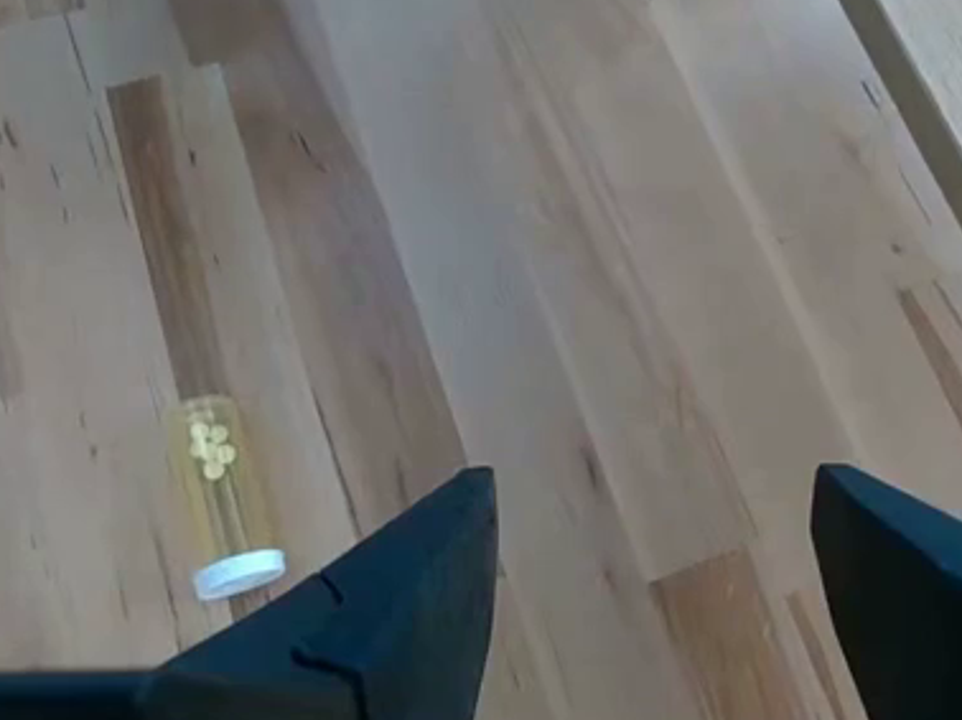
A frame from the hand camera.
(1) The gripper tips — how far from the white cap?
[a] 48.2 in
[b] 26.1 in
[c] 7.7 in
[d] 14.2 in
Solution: c
